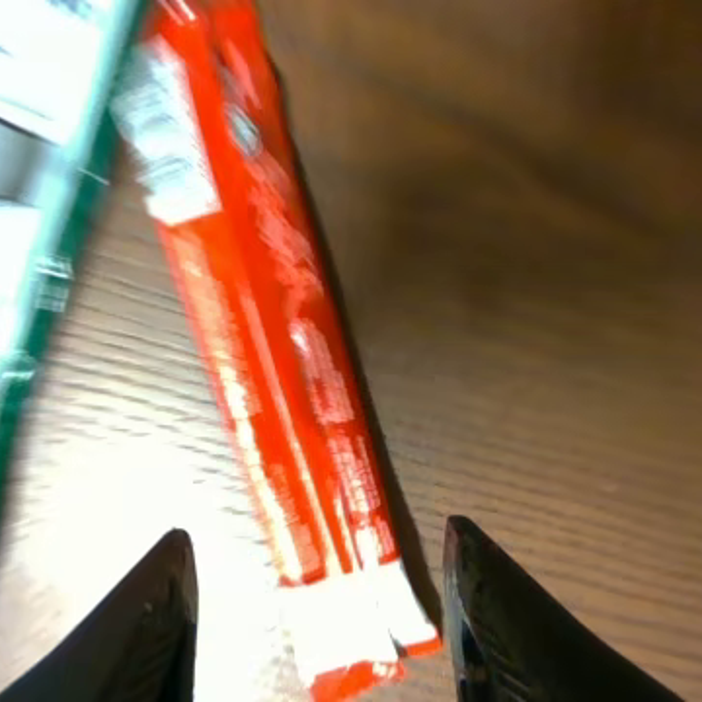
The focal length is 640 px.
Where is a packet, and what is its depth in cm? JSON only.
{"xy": [199, 108], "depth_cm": 12.1}
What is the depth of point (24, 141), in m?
0.118
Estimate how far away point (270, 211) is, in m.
0.124
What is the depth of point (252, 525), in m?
0.148
